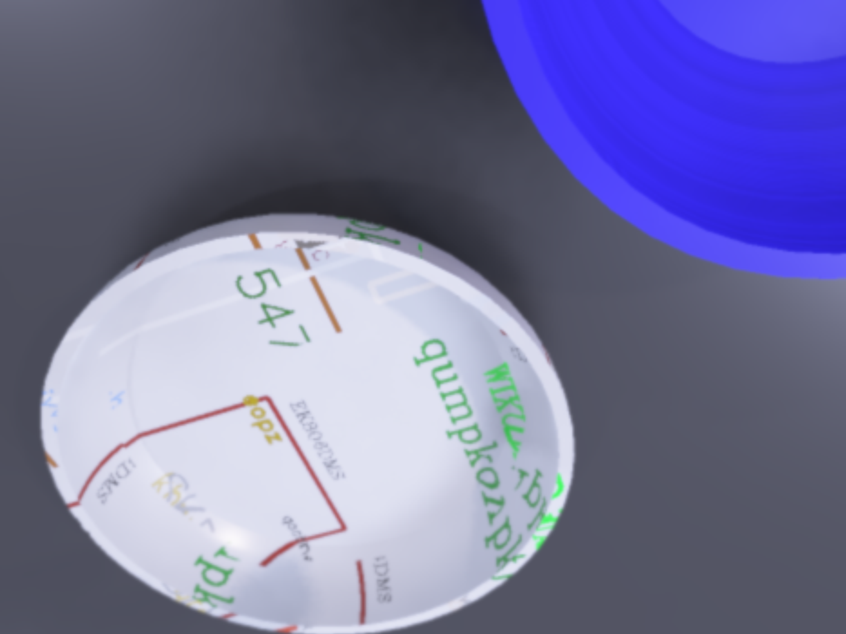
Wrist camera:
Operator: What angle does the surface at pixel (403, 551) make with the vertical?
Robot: 43°
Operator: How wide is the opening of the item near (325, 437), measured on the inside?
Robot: 10 centimeters
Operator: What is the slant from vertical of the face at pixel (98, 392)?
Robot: 35°
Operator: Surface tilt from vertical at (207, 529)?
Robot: 43°
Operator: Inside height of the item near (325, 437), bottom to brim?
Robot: 2 centimeters
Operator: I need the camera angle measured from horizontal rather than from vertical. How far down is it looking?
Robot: 59°
